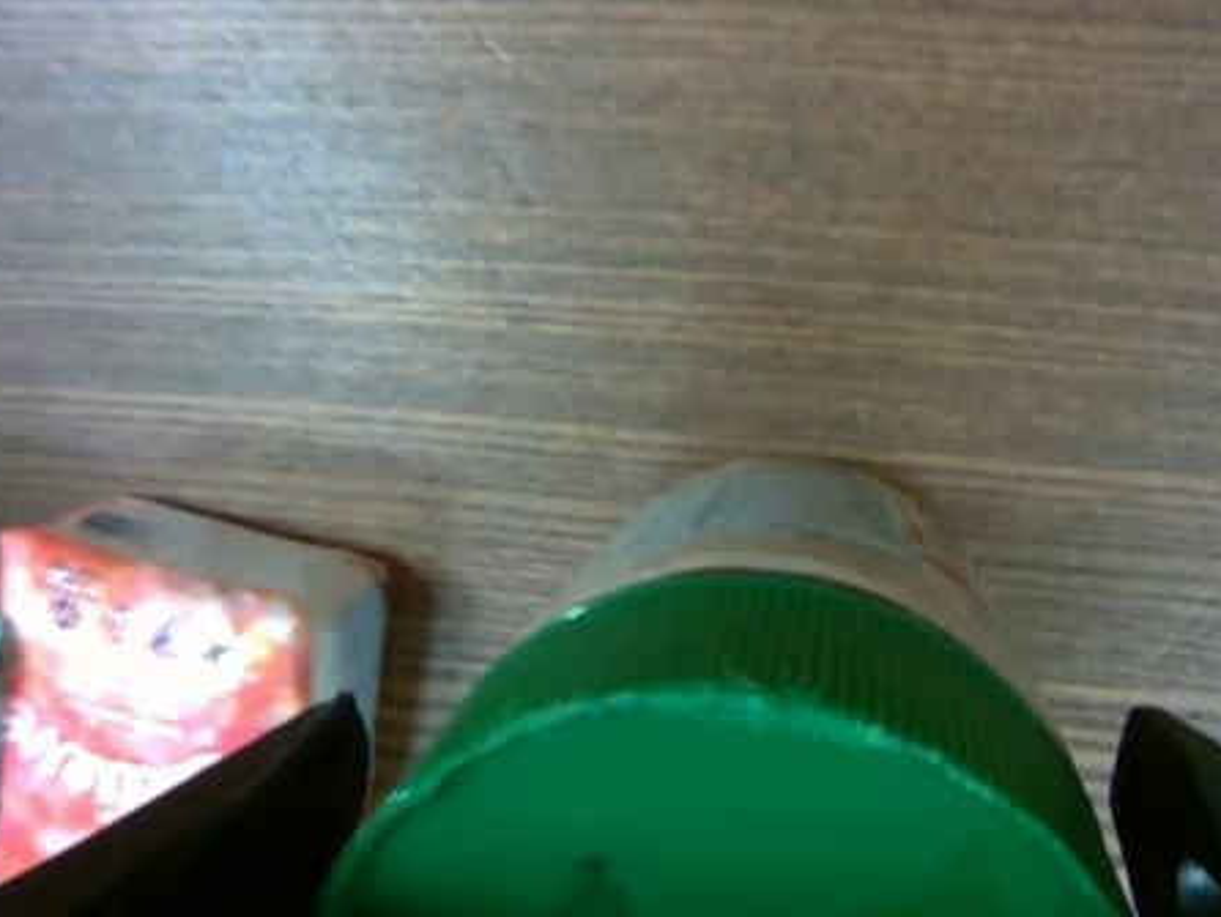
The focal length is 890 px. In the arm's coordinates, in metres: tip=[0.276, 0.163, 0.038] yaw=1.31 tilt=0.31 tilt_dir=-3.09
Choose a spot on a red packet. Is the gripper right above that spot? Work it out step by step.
Red packet: pixel (195, 625)
Spot straight below the gripper: (737, 747)
Error right in the picture ≈ -0.081 m
Error up in the picture ≈ 0.000 m
Picture right, in the arm's axes = (cos(yaw), sin(yaw)) = (cos(1.31), sin(1.31)) = (0.258, 0.966)
Picture up, in the arm's axes = (-sin(yaw), cos(yaw)) = (-0.966, 0.258)
Move = error right · picture right + error up · picture up = -0.081 · (0.258, 0.966) + 0.000 · (-0.966, 0.258) = (-0.021, -0.078) m
Goal = tip + move = (0.276, 0.163) + (-0.021, -0.078) = (0.255, 0.085) m
Length of the move = √((-0.021)² + (-0.078)²) = 0.081 m
Lined up (within 0.02 m)? 0.081 ≥ 0.02, so no
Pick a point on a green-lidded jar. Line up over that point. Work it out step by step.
Green-lidded jar: pixel (756, 743)
Spot straight below the gripper: (737, 747)
Error right in the picture ≈ 0.005 m
Error up in the picture ≈ 0.016 m
Picture right, in the arm's axes = (cos(yaw), sin(yaw)) = (cos(1.31), sin(1.31)) = (0.258, 0.966)
Picture up, in the arm's axes = (-sin(yaw), cos(yaw)) = (-0.966, 0.258)
Move = error right · picture right + error up · picture up = 0.005 · (0.258, 0.966) + 0.016 · (-0.966, 0.258) = (-0.014, 0.009) m
Goal = tip + move = (0.276, 0.163) + (-0.014, 0.009) = (0.262, 0.172) m
Length of the move = √((-0.014)² + 0.009²) = 0.017 m
Lined up before moving (within 0.02 m)? 0.017 < 0.02, so yes
